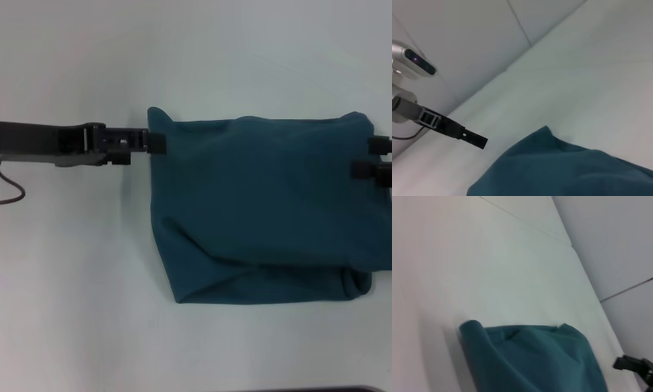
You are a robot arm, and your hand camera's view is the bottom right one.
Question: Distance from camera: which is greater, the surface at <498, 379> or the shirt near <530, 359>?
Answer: the shirt near <530, 359>

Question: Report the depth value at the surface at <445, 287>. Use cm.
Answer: 28 centimeters

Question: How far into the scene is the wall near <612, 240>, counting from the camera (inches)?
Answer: 32 inches

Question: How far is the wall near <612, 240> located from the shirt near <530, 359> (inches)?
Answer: 25 inches

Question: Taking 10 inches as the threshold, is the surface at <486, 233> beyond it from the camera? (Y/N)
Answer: Y

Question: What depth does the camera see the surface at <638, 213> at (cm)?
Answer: 77 centimeters

